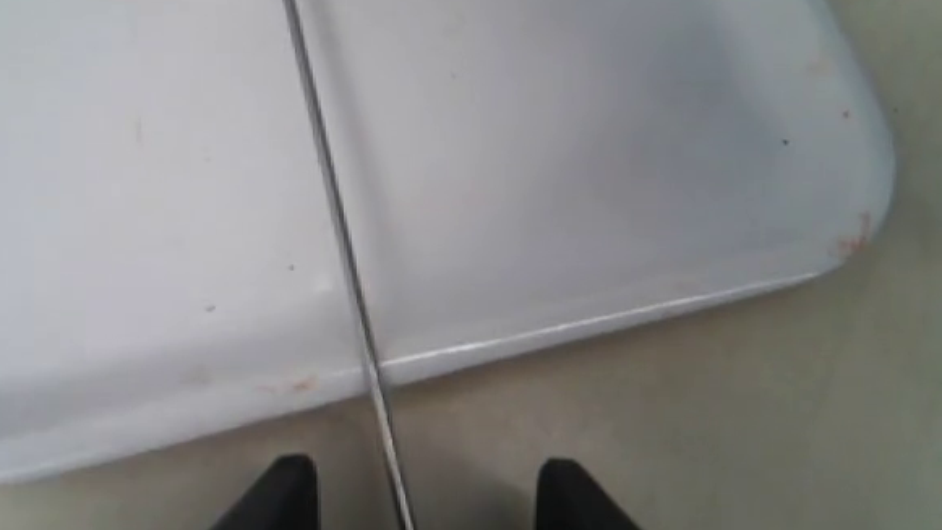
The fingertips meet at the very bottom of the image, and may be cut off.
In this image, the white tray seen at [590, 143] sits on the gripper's right.
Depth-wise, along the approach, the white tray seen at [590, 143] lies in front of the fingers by 2 inches.
